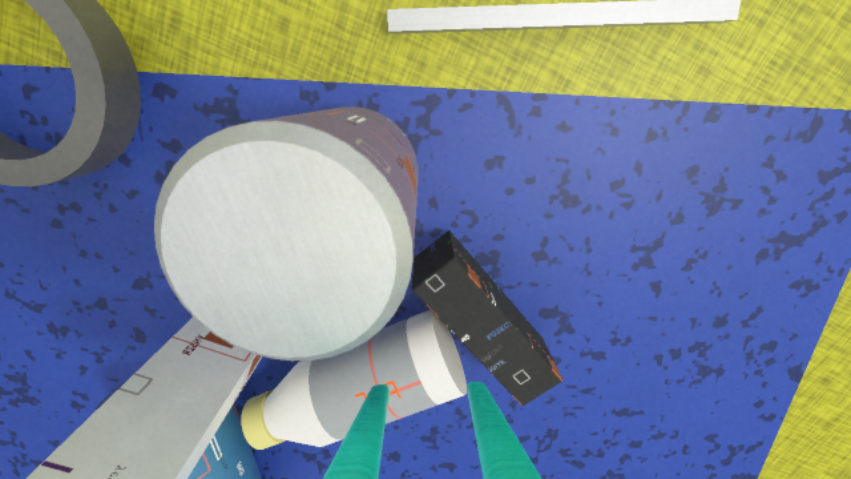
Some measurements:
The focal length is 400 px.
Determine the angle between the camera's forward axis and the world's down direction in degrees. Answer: 20 degrees
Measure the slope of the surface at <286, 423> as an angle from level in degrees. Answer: 31 degrees
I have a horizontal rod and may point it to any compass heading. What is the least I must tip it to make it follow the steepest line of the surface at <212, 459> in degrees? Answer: 60 degrees
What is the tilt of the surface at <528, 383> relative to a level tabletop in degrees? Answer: 0 degrees
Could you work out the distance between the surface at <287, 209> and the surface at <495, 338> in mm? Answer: 138 mm
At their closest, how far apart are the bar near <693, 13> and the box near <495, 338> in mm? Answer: 99 mm
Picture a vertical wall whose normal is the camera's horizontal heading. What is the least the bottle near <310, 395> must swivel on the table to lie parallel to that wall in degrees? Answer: 24 degrees
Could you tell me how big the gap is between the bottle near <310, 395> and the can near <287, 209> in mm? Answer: 49 mm
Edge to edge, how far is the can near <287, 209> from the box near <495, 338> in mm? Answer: 24 mm
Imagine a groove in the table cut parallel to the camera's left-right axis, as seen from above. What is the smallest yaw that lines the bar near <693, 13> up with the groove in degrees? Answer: 2 degrees
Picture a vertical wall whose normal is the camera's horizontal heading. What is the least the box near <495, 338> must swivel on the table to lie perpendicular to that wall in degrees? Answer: 39 degrees
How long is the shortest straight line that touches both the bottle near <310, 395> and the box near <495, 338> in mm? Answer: 7 mm
